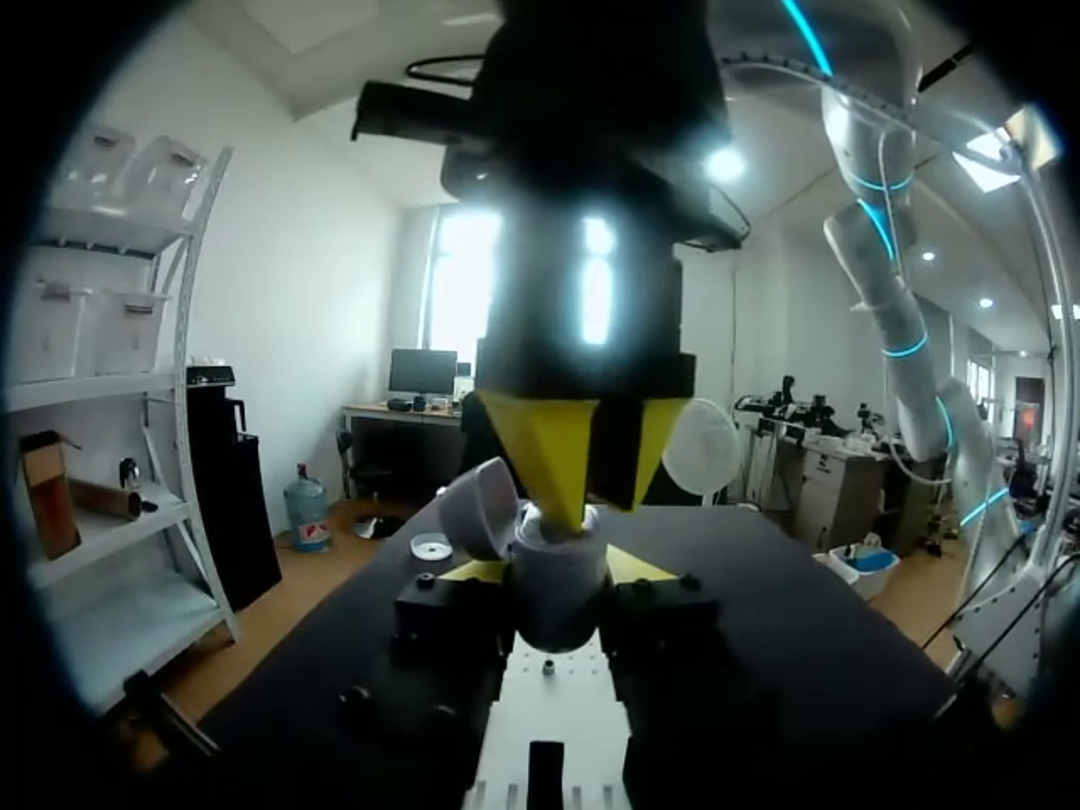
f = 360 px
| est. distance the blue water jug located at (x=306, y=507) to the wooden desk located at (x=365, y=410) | 79.7 cm |
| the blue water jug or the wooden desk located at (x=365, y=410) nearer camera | the blue water jug |
